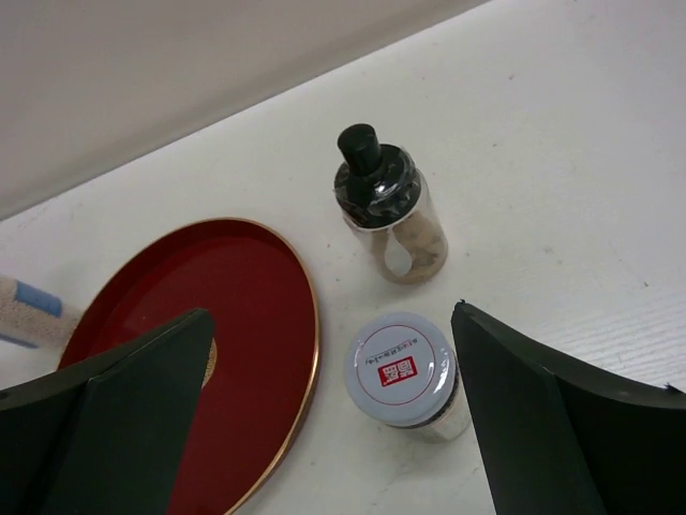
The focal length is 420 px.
In the gripper's forward direction, the gap from the tips to the white printed lid measures 21 millimeters.
The along-axis distance from the fingertips to the blue label at (x=29, y=295) works out to 168 millimeters.
Distance from the fingertips to the red tray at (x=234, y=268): 307 millimeters.
Centering the tool tip on the white printed lid calls for a sideways translation of 35 millimeters to the right.
The blue label at (x=29, y=295) lies to the gripper's left.
